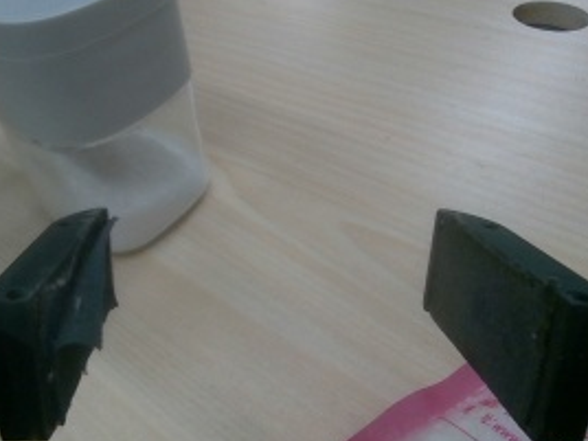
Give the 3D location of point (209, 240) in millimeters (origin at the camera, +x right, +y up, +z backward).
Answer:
(-41, -9, -225)

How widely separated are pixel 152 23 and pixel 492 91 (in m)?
0.23

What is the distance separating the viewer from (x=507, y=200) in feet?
0.80

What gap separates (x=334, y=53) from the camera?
0.34 meters

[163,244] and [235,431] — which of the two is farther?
[163,244]

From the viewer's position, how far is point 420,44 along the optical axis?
0.35m

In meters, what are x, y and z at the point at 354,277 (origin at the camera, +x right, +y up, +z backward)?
(0.025, -0.024, -0.212)

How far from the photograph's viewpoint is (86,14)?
0.461 feet

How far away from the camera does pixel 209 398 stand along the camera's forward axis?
0.17 m

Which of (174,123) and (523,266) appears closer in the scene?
(523,266)

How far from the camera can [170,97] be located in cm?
18.2

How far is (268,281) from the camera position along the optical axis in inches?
8.25

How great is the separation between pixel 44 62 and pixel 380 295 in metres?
0.15

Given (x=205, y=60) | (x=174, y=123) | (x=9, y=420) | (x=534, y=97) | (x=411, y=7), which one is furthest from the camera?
(x=411, y=7)

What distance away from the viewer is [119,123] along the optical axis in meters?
0.17

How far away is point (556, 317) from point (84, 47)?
144 millimetres

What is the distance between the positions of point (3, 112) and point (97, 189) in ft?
0.15
